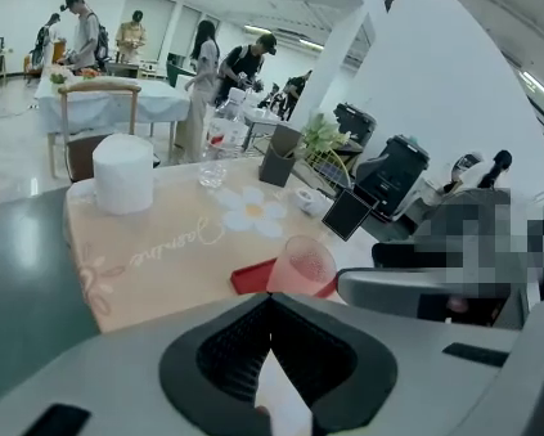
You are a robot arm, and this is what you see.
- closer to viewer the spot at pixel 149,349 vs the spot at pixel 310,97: The spot at pixel 149,349
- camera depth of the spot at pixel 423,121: 216.4 cm
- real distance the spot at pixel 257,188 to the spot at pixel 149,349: 47.1 cm
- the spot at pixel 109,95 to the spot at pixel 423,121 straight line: 363.8 cm
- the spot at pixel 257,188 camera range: 51.0 cm
